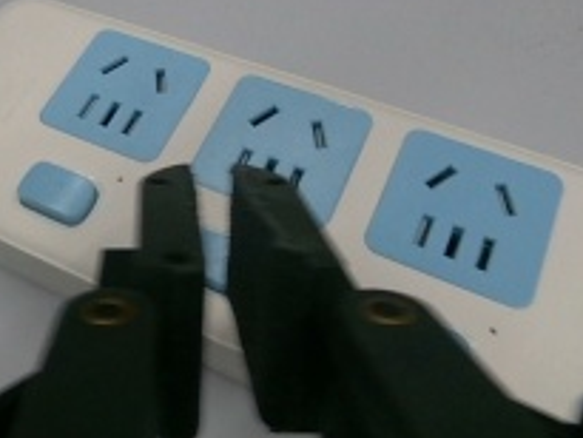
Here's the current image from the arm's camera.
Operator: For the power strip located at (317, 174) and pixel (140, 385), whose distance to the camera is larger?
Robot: power strip located at (317, 174)
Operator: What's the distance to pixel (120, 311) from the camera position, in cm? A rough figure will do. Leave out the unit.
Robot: 7
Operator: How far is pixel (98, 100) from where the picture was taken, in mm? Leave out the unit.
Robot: 151
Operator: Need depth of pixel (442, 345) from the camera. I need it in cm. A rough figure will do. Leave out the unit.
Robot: 7
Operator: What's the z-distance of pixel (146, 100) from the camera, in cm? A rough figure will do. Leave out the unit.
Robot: 15
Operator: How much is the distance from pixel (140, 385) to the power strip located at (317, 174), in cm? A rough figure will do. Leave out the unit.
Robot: 9
